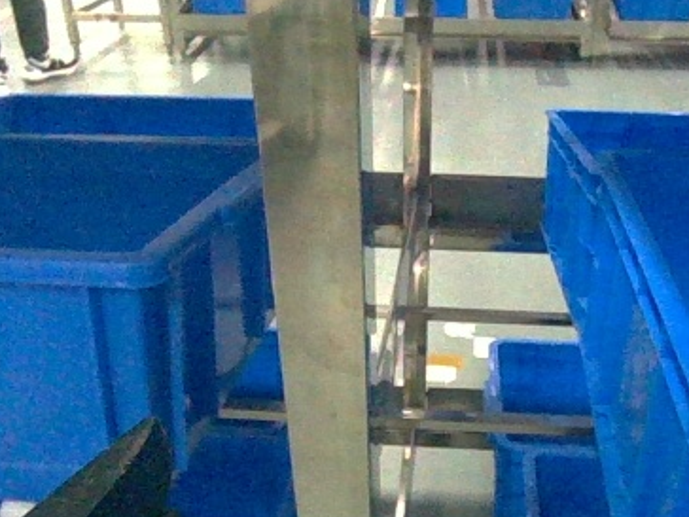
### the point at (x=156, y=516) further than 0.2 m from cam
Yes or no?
No.

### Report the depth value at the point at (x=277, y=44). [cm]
About 26.6 cm from the camera.

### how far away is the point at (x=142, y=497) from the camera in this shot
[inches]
About 3.7 in.

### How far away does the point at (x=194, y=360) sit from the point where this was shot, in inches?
The depth is 20.6 in.

